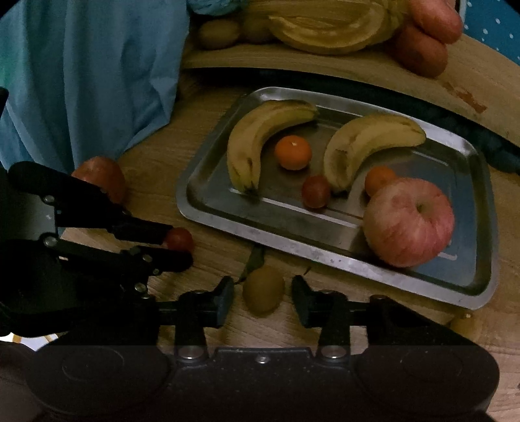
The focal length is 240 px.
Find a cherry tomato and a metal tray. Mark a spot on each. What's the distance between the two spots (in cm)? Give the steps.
Cherry tomato: at (177, 239), depth ≈ 17.4 cm
Metal tray: at (461, 277), depth ≈ 14.8 cm
Difference in the image plane ≈ 23.1 cm
Depth difference = 17.4 - 14.8 = 2.6 cm
Total distance = √(difference in the image plane² + depth difference²) = √(23.1² + 2.6²) = 23.2 cm
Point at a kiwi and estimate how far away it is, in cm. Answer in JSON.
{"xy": [217, 34], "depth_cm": 25.4}
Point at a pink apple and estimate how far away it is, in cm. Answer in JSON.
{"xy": [409, 220], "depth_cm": 12.6}
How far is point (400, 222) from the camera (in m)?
0.128
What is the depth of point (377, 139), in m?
0.197
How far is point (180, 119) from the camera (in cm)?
29.9
